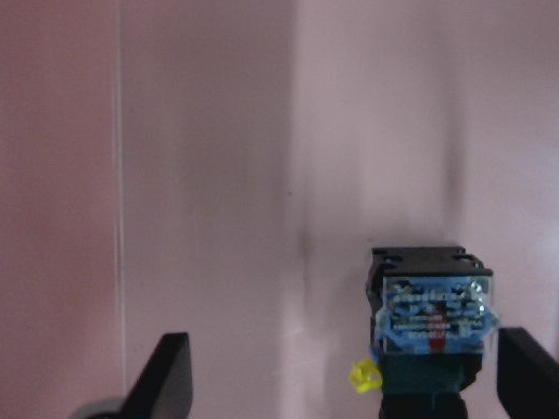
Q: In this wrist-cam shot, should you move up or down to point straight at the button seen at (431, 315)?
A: up
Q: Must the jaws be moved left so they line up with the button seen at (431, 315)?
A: no
